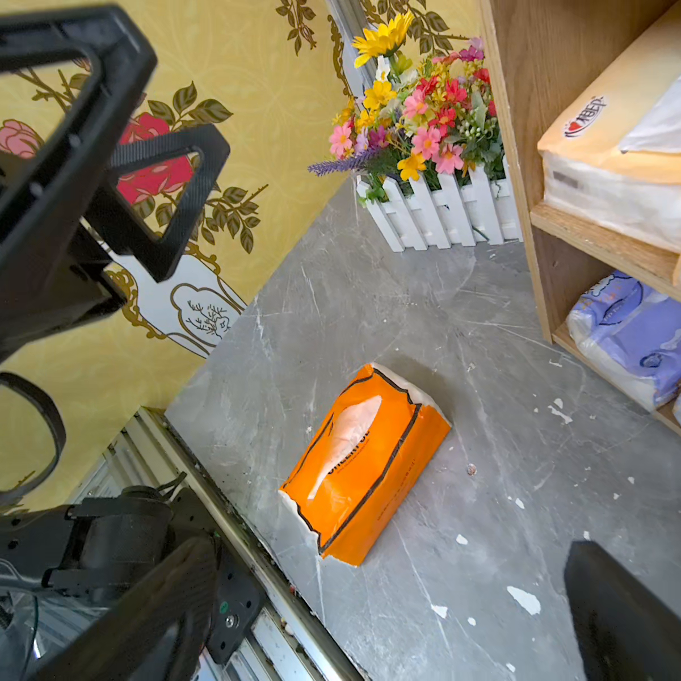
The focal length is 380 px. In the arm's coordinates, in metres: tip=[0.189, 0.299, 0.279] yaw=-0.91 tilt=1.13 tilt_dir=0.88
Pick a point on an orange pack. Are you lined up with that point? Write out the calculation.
Orange pack: at (364, 460)
Going straight down, the gripper lands at: (532, 614)
Gap right in the picture ≈ -0.108 m
Gap up in the picture ≈ 0.102 m
Picture right, in the arm's axes = (cos(yaw), sin(yaw)) = (cos(-0.91), sin(-0.91)) = (0.614, -0.790)
Picture up, in the arm's axes = (-sin(yaw), cos(yaw)) = (0.790, 0.614)
Move = gap right × picture right + gap up × picture up = -0.108 × (0.614, -0.790) + 0.102 × (0.790, 0.614) = (0.014, 0.148) m
New position = tip + move = (0.189, 0.299) + (0.014, 0.148) = (0.203, 0.447) m
Length of the move = √(0.014² + 0.148²) = 0.149 m
Lined up (within 0.02 m)? 0.149 ≥ 0.02, so no
